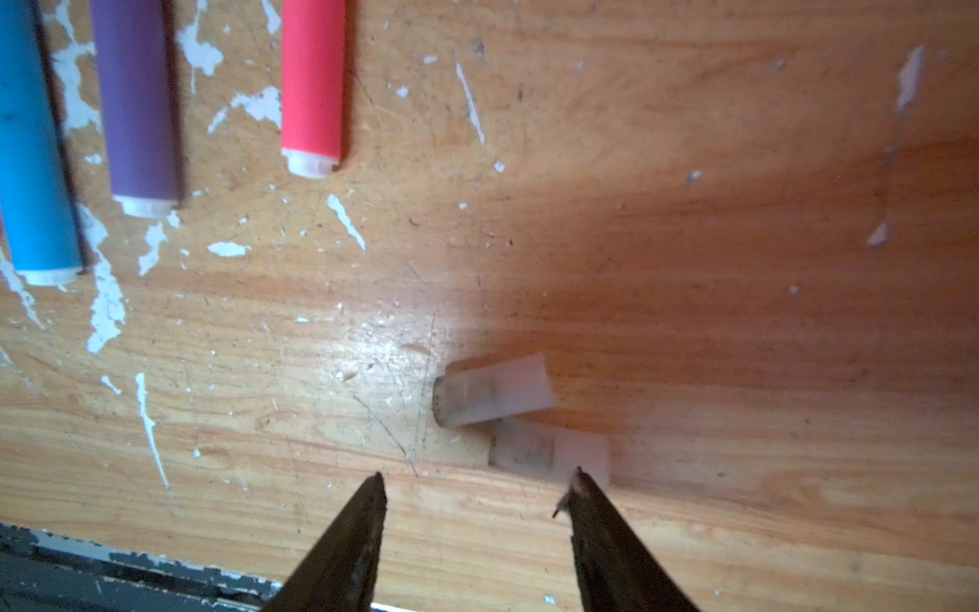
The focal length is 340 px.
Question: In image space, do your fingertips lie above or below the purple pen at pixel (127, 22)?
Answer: Below.

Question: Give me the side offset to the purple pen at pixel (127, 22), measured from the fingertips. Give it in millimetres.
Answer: Left by 99 millimeters.

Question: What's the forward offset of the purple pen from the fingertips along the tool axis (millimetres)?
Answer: 61 millimeters.

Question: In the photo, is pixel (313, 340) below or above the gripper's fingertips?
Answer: Above.

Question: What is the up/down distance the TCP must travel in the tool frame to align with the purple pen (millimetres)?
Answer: Up by 109 millimeters.

